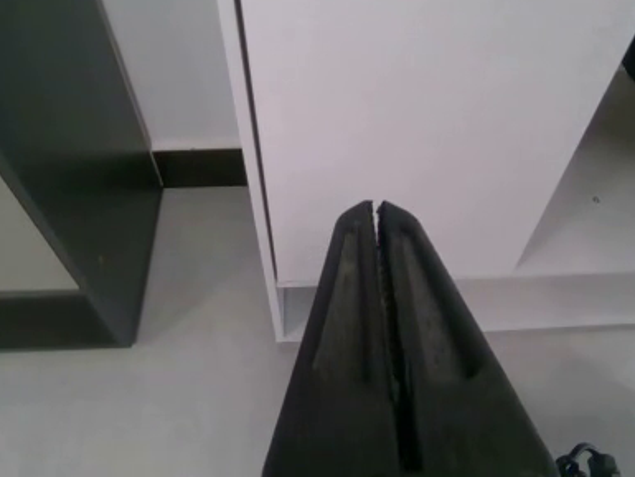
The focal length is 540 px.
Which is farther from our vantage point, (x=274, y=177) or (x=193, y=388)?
(x=193, y=388)

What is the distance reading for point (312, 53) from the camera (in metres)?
0.337

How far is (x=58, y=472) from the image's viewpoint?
582mm

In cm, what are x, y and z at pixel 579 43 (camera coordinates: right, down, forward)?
(17.1, -12.7, 34.2)

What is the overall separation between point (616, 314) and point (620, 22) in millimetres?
439

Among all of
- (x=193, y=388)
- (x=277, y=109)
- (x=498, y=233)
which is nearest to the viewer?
(x=277, y=109)

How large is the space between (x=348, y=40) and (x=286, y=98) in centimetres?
5.9

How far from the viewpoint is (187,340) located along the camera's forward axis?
0.669 m

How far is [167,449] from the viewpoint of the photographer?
1.951 feet

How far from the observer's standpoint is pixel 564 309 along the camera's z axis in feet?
2.176

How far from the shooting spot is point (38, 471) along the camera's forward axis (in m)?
0.583

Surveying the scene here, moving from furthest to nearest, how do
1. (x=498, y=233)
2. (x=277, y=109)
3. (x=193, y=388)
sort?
(x=193, y=388)
(x=498, y=233)
(x=277, y=109)

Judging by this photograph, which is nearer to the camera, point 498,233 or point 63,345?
point 498,233

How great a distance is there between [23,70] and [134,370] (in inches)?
14.35

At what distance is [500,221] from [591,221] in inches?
6.77

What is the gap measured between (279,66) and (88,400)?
477mm

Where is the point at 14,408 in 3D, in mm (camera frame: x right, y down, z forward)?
(-349, 195, 622)

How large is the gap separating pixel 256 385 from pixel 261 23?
17.26 inches

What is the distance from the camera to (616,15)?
1.076 ft

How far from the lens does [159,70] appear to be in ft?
2.179

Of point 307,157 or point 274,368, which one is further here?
point 274,368

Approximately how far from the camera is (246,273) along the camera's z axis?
726 millimetres

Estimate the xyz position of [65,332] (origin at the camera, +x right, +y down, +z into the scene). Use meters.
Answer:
(-0.304, 0.114, 0.655)
